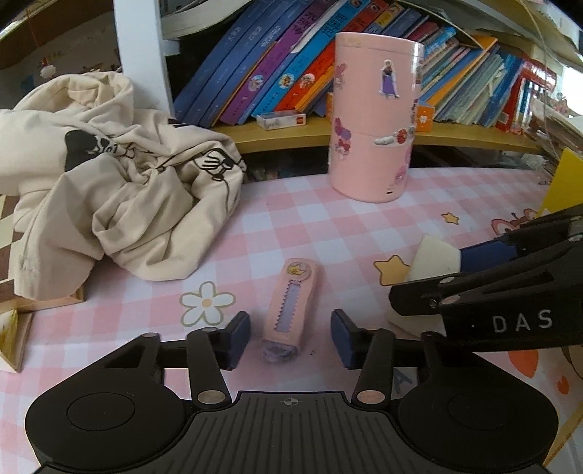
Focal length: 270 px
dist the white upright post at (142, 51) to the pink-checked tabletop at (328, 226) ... 0.24 m.
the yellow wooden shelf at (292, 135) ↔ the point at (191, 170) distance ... 0.13 m.
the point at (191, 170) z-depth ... 0.22 m.
